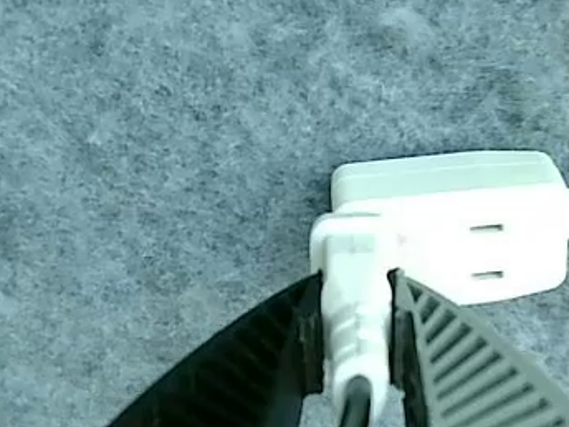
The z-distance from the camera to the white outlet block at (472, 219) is 14.0cm.
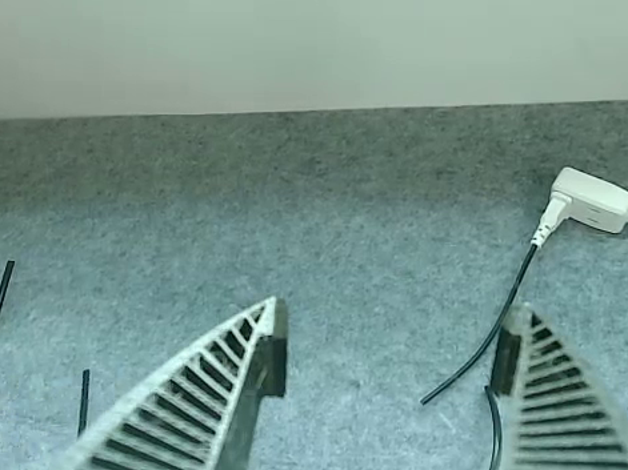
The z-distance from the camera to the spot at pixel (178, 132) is 56.4cm.
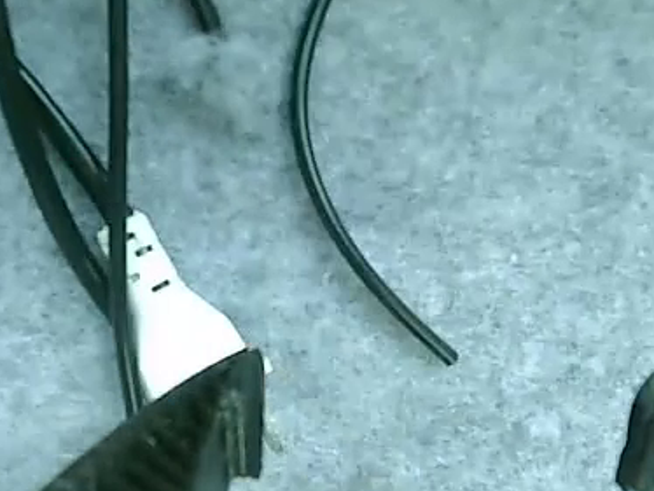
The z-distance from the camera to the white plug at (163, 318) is 15.1cm.
